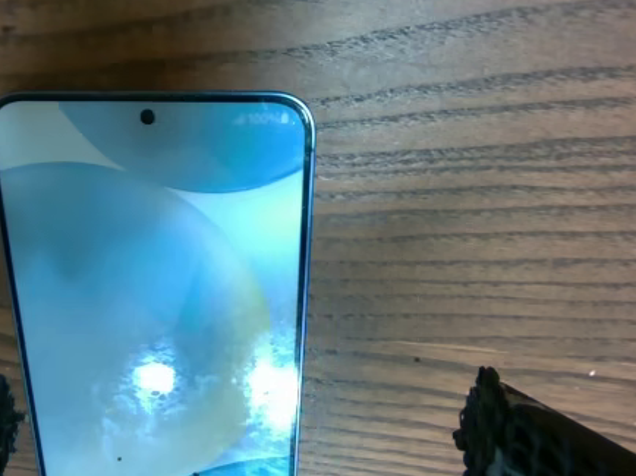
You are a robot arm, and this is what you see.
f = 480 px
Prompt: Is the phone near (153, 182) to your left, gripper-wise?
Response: Yes.

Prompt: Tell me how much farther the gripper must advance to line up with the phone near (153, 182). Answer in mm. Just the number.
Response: 35

